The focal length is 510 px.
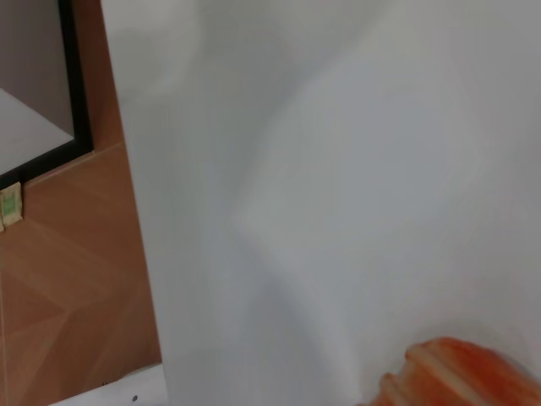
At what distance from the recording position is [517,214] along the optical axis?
9.93 inches

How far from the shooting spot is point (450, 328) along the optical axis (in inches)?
9.68

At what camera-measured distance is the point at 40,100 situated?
130.6 cm

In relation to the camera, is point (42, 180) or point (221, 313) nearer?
point (221, 313)

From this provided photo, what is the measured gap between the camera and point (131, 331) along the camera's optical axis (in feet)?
3.744

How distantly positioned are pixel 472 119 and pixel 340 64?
0.285ft

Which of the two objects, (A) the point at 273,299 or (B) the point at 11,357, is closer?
(A) the point at 273,299

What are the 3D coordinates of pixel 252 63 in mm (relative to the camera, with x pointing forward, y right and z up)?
(340, -16, 93)

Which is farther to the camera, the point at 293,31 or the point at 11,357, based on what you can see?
the point at 11,357

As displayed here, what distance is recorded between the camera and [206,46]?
1.174ft

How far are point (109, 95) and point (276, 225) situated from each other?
4.103 feet

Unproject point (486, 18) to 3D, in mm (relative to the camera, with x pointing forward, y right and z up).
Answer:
(294, 120, 106)

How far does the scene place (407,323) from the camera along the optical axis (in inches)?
9.96

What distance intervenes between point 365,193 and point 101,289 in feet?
3.448

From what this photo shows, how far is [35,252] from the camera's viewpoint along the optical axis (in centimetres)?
131.1

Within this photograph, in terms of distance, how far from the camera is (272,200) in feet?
0.985

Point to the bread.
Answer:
(457,373)

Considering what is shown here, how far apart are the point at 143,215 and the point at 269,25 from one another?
0.151 metres
